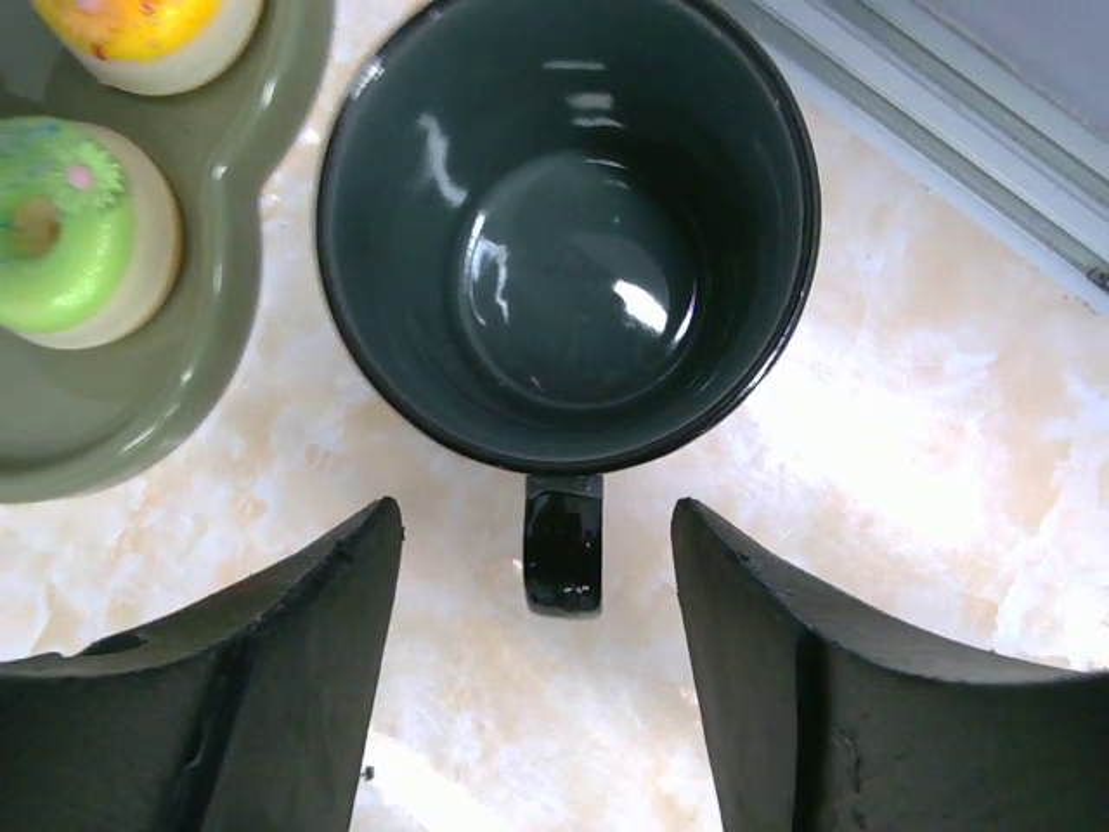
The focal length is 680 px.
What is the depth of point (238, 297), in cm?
21.5
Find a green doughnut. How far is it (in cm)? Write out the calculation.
Pixel: (56, 286)
Endpoints: (68, 125), (68, 328)
Size in the image = 328 − 125 = 203 px
True size ≈ 5.8 cm
Distance = focal length × true size / size in the image = 680 × 5.8 / 203 = 19.4 cm
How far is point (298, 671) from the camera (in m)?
0.087
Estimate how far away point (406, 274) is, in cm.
15.2
